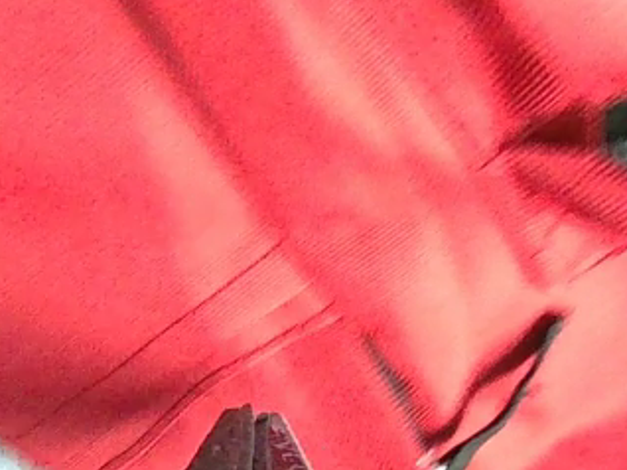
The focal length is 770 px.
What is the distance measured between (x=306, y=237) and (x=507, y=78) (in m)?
0.060

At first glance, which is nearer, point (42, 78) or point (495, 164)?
point (42, 78)

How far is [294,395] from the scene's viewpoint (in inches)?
6.84

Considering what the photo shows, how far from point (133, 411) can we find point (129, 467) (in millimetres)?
13

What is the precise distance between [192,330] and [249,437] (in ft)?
0.138

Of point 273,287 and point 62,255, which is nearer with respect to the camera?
point 62,255

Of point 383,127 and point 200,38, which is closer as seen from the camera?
point 200,38

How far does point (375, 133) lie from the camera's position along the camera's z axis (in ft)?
0.555

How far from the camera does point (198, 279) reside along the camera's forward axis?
0.161 m

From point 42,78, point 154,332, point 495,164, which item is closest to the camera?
point 42,78

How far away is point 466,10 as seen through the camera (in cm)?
17.2

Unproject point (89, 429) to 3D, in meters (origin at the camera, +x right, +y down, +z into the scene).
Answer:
(-0.048, 0.041, 0.158)

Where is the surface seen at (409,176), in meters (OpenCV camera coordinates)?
(0.021, -0.012, 0.176)

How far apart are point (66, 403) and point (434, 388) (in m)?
0.093

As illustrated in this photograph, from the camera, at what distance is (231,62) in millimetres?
151

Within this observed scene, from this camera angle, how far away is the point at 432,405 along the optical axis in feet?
0.660

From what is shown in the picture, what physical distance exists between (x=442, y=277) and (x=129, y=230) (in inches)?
3.01

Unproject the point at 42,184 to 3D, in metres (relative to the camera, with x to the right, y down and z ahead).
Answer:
(-0.050, -0.009, 0.141)

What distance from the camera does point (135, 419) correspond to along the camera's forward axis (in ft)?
0.530

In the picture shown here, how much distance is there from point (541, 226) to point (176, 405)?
0.346ft

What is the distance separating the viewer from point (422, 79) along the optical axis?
0.176 metres

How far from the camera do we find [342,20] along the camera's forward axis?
0.522ft

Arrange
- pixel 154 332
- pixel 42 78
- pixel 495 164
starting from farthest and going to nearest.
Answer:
pixel 495 164
pixel 154 332
pixel 42 78
